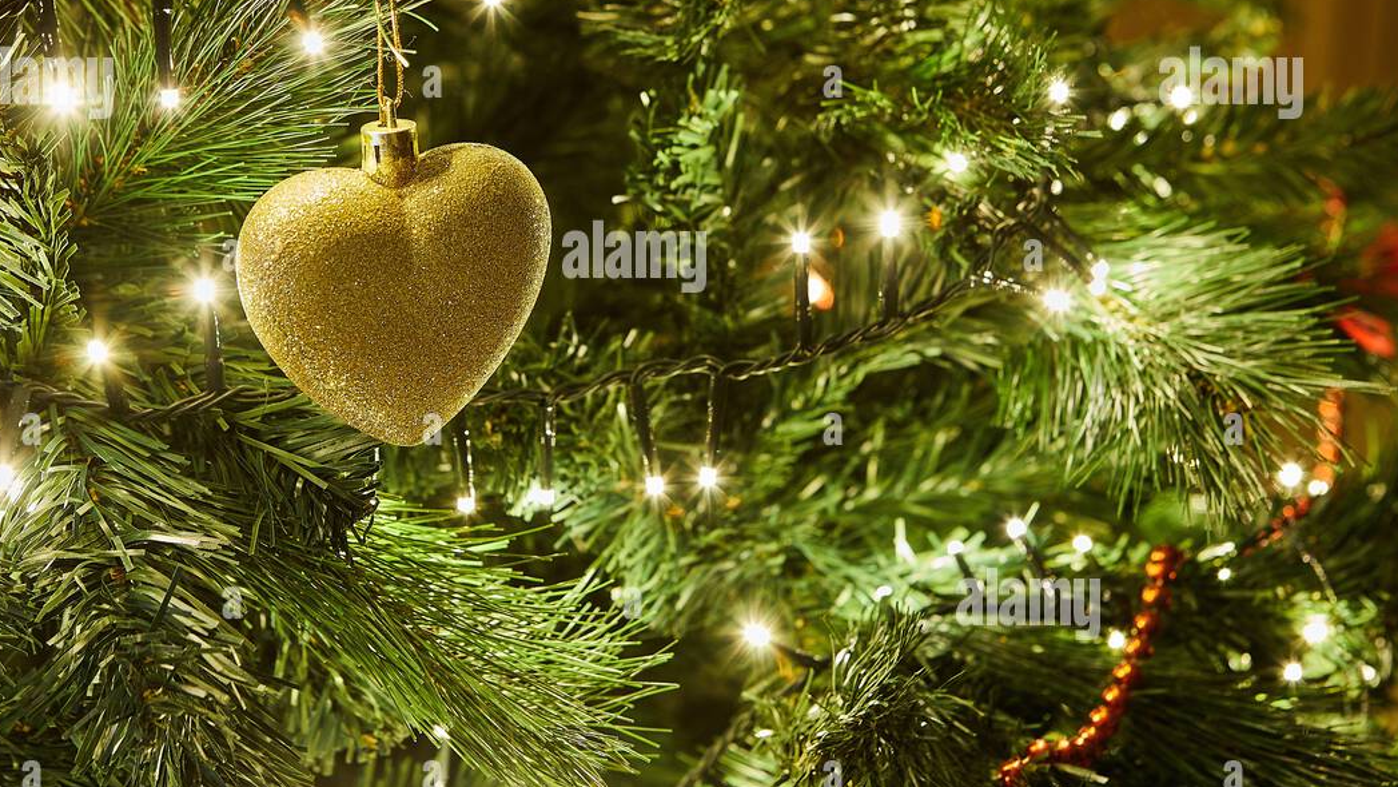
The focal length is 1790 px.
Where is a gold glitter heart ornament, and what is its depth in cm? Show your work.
Location: (397, 279)
Endpoints: (279, 366), (536, 178)
Size in the image = sqrt((536 - 279)^2 + (366 - 178)^2) = 318 px
Actual size ≈ 7.1 cm
Distance = focal length * actual size / size in the image = 1790 * 7.1 / 318 = 40.0 cm
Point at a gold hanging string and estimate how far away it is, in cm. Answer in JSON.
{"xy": [381, 27], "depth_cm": 39.3}
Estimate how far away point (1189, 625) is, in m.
0.508
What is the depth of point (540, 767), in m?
0.420
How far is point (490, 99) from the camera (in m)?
0.551
